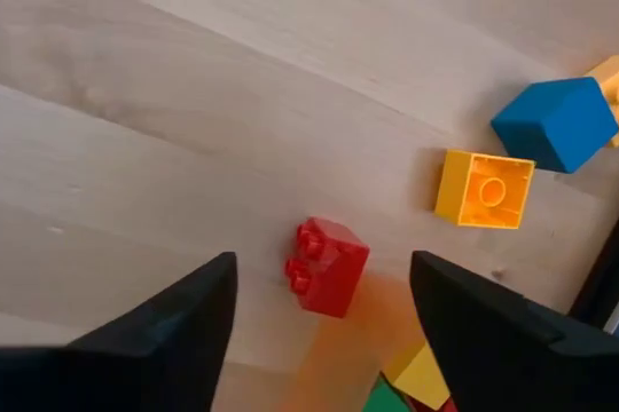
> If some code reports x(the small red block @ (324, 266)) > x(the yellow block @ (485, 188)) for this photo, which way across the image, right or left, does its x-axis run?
left
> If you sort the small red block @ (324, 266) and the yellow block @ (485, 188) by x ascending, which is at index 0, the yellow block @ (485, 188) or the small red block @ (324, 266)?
the small red block
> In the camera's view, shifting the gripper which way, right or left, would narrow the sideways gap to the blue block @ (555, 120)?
right
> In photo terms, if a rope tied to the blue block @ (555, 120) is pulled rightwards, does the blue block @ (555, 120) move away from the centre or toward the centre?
away from the centre
